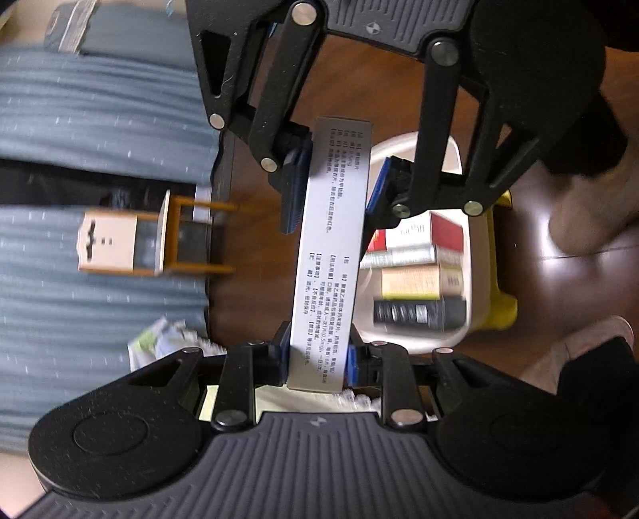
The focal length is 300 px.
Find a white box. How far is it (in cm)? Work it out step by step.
Position in the image: (340, 161)
Opposite edges: (299, 251), (359, 258)
Span in the image = √((359 − 299)² + (258 − 251)²) = 60 px
Real span ≈ 2.4 cm
Distance from the camera = focal length × real span / span in the image = 300 × 2.4 / 60 = 12.0 cm
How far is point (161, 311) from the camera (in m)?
1.697
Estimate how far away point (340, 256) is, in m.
0.119
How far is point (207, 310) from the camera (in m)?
1.871
